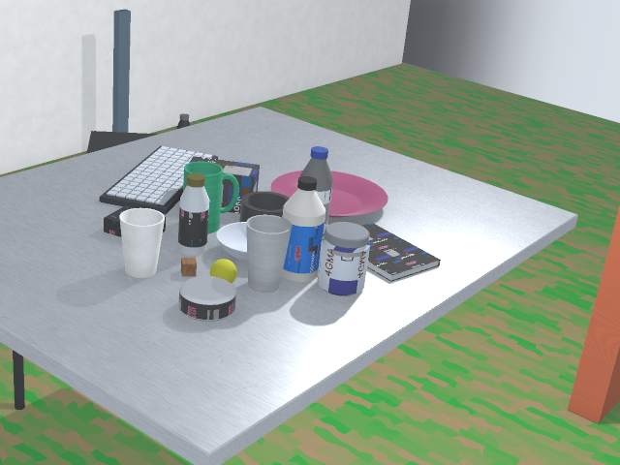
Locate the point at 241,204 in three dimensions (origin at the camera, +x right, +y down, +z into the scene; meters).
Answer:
(-0.122, -0.049, 1.697)

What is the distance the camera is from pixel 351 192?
74.87 inches

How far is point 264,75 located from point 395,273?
398.9 centimetres

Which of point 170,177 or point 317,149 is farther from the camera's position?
point 170,177

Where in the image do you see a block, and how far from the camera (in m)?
[188,266], 1.515 m

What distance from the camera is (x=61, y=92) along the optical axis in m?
4.271

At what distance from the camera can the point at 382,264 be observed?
1601 mm

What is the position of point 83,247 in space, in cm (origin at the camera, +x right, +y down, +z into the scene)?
(-37.6, 2.5, 157.8)

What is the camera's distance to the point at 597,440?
2.795m

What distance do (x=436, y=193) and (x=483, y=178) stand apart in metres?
2.814

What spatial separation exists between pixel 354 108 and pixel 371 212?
12.648 feet

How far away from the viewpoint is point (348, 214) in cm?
179.5

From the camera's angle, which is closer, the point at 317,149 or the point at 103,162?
the point at 317,149

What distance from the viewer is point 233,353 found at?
1.330 m

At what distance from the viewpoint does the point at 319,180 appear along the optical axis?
5.362ft

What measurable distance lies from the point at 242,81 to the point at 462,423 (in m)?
2.966

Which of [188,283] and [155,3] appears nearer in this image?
[188,283]

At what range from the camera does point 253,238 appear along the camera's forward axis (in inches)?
57.39
